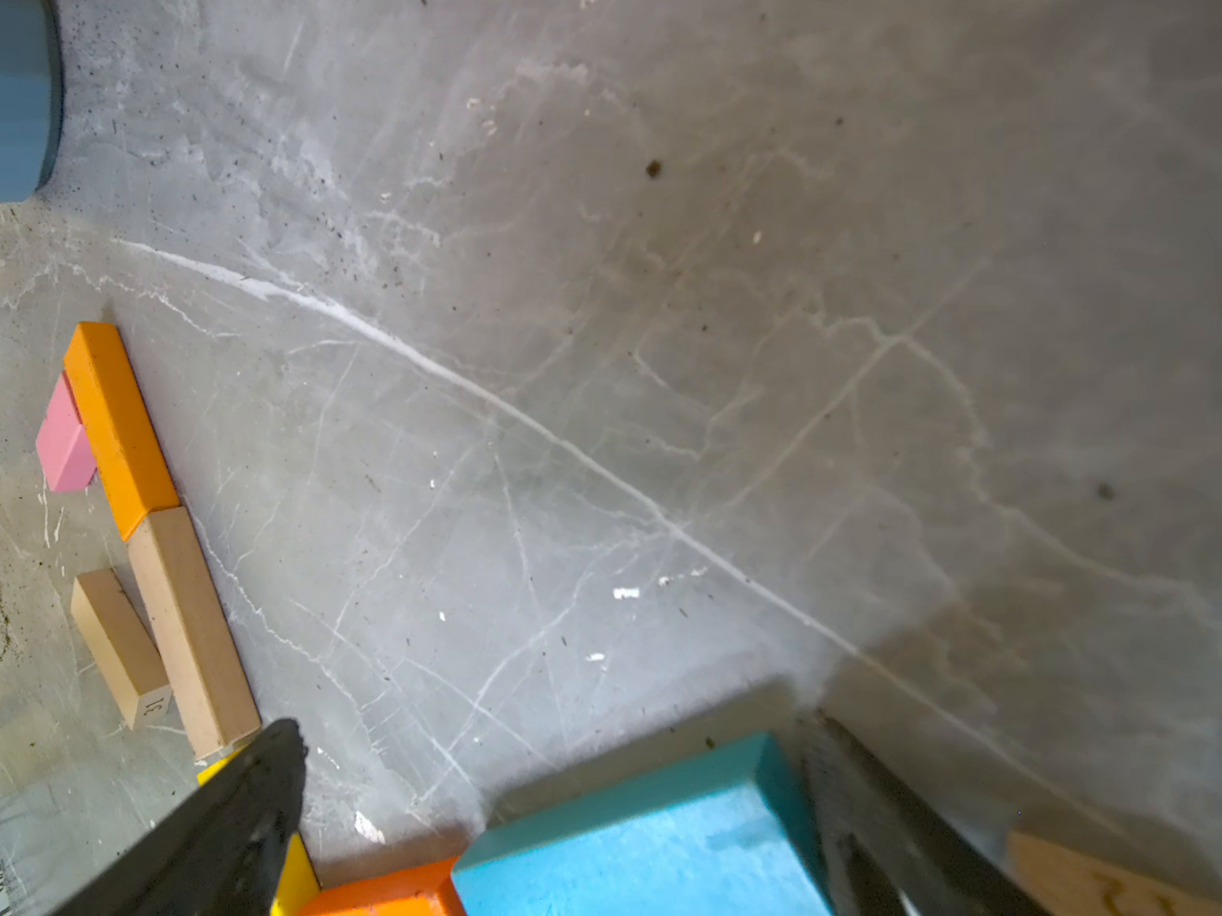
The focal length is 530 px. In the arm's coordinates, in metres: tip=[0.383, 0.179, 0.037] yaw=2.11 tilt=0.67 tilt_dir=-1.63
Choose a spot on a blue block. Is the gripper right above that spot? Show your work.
Blue block: pixel (696, 839)
Going straight down, the gripper lands at: (622, 672)
Error right in the picture ≈ 0.022 m
Error up in the picture ≈ -0.018 m
Picture right, in the arm's axes = (cos(yaw), sin(yaw)) = (cos(2.11), sin(2.11)) = (-0.513, 0.858)
Picture up, in the arm's axes = (-sin(yaw), cos(yaw)) = (-0.858, -0.513)
Move = error right * picture right + error up * picture up = 0.022 * (-0.513, 0.858) + (-0.018) * (-0.858, -0.513) = (0.004, 0.028) m
Goal = tip + move = (0.383, 0.179) + (0.004, 0.028) = (0.387, 0.207) m
Distance to move = sqrt(0.004^2 + 0.028^2) = 0.028 m
Lined up (within 0.02 m)? 0.028 >= 0.02, so no
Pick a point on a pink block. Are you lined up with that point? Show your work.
Pink block: pixel (65, 454)
Going straight down, the gripper lands at: (622, 672)
Error right in the picture ≈ -0.284 m
Error up in the picture ≈ 0.029 m
Picture right, in the arm's axes = (cos(yaw), sin(yaw)) = (cos(2.11), sin(2.11)) = (-0.513, 0.858)
Picture up, in the arm's axes = (-sin(yaw), cos(yaw)) = (-0.858, -0.513)
Move = error right * picture right + error up * picture up = -0.284 * (-0.513, 0.858) + 0.029 * (-0.858, -0.513) = (0.121, -0.259) m
Goal = tip + move = (0.383, 0.179) + (0.121, -0.259) = (0.504, -0.080) m
Distance to move = sqrt(0.121^2 + (-0.259)^2) = 0.286 m
Lined up (within 0.02 m)? 0.286 >= 0.02, so no
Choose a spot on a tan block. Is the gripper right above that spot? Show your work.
Tan block: pixel (218, 710)
Going straight down, the gripper lands at: (622, 672)
Error right in the picture ≈ -0.158 m
Error up in the picture ≈ -0.054 m
Picture right, in the arm's axes = (cos(yaw), sin(yaw)) = (cos(2.11), sin(2.11)) = (-0.513, 0.858)
Picture up, in the arm's axes = (-sin(yaw), cos(yaw)) = (-0.858, -0.513)
Move = error right * picture right + error up * picture up = -0.158 * (-0.513, 0.858) + (-0.054) * (-0.858, -0.513) = (0.127, -0.108) m
Goal = tip + move = (0.383, 0.179) + (0.127, -0.108) = (0.510, 0.071) m
Distance to move = sqrt(0.127^2 + (-0.108)^2) = 0.167 m
Lined up (within 0.02 m)? 0.167 >= 0.02, so no
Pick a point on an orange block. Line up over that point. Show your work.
Orange block: pixel (108, 395)
Going straight down, the gripper lands at: (622, 672)
Error right in the picture ≈ -0.232 m
Error up in the picture ≈ 0.056 m
Picture right, in the arm's axes = (cos(yaw), sin(yaw)) = (cos(2.11), sin(2.11)) = (-0.513, 0.858)
Picture up, in the arm's axes = (-sin(yaw), cos(yaw)) = (-0.858, -0.513)
Move = error right * picture right + error up * picture up = -0.232 * (-0.513, 0.858) + 0.056 * (-0.858, -0.513) = (0.071, -0.228) m
Goal = tip + move = (0.383, 0.179) + (0.071, -0.228) = (0.454, -0.049) m
Distance to move = sqrt(0.071^2 + (-0.228)^2) = 0.239 m
Lined up before moving (within 0.02 m)? 0.239 >= 0.02, so no
